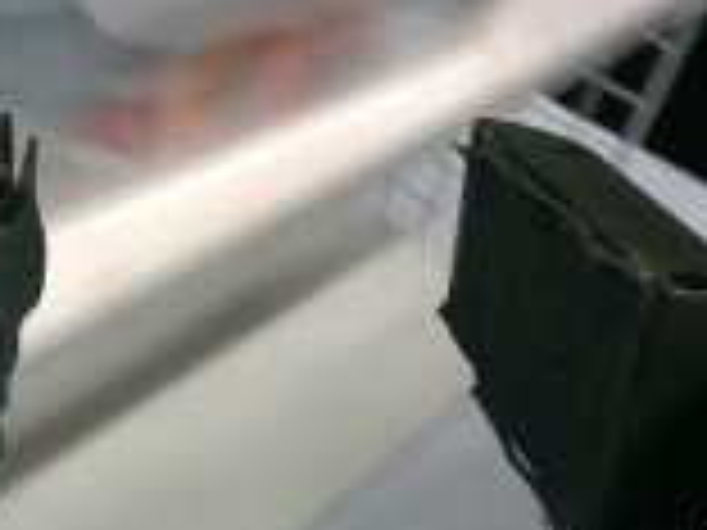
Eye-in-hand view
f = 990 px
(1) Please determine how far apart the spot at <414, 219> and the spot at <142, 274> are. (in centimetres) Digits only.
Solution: 35.6
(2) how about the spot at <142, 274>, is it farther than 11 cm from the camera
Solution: Yes.
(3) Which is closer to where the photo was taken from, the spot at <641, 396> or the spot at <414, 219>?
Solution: spot at <641, 396>
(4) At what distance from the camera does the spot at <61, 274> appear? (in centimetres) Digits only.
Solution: 18.9
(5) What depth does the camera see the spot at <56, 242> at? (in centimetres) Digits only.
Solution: 19.4
